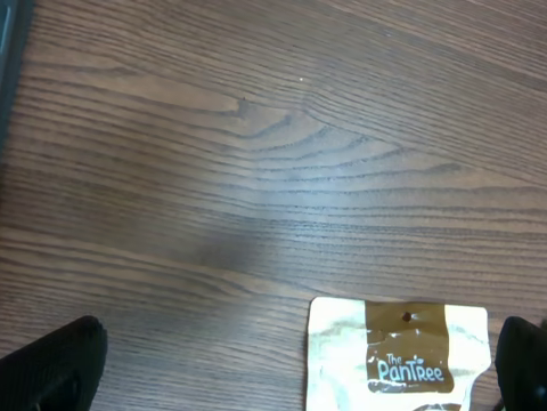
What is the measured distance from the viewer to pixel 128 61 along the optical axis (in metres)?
0.259

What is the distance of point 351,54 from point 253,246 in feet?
0.540

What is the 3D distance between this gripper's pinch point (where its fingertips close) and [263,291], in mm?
183

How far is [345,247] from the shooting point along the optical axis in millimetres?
284

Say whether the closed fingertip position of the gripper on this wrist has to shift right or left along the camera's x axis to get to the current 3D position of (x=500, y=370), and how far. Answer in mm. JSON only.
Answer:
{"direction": "right", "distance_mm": 48}

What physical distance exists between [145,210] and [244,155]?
0.079m

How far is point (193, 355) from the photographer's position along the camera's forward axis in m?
0.268

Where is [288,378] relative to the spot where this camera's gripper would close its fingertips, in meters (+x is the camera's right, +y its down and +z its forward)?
(0.007, 0.097, 0.184)

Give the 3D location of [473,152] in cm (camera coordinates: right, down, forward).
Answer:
(16.8, -4.4, 29.9)

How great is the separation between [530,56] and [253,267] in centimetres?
29.7

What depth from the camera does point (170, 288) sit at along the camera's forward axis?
26.5cm

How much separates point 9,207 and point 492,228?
1.191 feet

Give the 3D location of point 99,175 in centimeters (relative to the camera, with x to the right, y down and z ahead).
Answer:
(-11.7, -2.0, 25.8)

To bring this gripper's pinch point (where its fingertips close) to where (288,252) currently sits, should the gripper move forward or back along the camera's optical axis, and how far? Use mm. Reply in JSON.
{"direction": "forward", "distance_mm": 183}

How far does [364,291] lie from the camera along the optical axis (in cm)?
28.7

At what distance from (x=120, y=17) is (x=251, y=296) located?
215 mm

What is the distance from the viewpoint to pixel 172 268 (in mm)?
265

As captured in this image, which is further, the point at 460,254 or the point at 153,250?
the point at 460,254

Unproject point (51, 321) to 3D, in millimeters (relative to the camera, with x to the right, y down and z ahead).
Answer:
(-148, 77, 254)

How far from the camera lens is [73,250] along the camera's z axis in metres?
0.256

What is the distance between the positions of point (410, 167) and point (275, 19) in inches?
6.03

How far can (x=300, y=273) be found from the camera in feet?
0.915

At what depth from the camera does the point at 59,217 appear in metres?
0.254

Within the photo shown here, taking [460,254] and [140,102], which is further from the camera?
[460,254]

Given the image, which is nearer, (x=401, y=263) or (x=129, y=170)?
(x=129, y=170)
